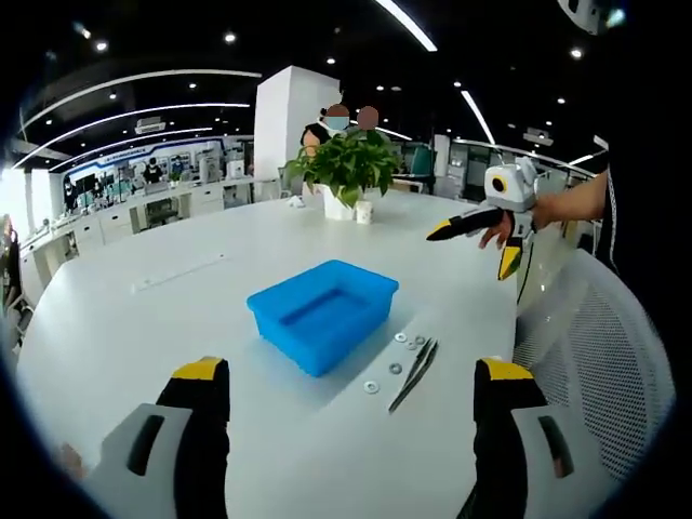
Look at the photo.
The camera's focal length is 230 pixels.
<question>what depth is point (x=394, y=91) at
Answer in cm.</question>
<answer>Approx. 350.6 centimetres</answer>
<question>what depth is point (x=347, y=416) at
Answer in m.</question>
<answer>Approx. 0.172 metres</answer>
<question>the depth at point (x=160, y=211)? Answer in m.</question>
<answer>Approx. 2.785 metres</answer>
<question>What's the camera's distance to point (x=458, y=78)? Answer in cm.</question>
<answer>Approx. 249.5 centimetres</answer>
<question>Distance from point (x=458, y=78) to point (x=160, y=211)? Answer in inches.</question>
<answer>Approx. 213.4 inches</answer>
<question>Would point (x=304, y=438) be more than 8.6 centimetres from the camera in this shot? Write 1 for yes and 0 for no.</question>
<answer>1</answer>
